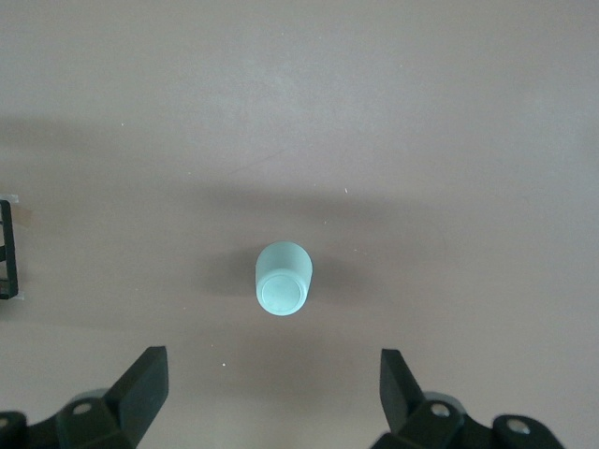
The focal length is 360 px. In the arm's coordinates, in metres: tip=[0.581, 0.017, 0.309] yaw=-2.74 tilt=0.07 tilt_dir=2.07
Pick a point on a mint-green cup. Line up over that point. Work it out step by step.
Mint-green cup: at (283, 277)
Spot straight below the gripper: (289, 226)
Error right in the image ≈ -0.006 m
Error up in the image ≈ -0.040 m
Image right, in the arm's axes = (cos(yaw), sin(yaw)) = (cos(-2.74), sin(-2.74)) = (-0.920, -0.391)
Image up, in the arm's axes = (-sin(yaw), cos(yaw)) = (0.391, -0.920)
Move = error right × image right + error up × image up = -0.006 × (-0.920, -0.391) + (-0.040) × (0.391, -0.920) = (-0.010, 0.039) m
New position = tip + move = (0.581, 0.017) + (-0.010, 0.039) = (0.571, 0.056) m
Distance to move = √((-0.010)² + 0.039²) = 0.040 m
Lined up before the move (within 0.02 m)? 0.040 ≥ 0.02, so no
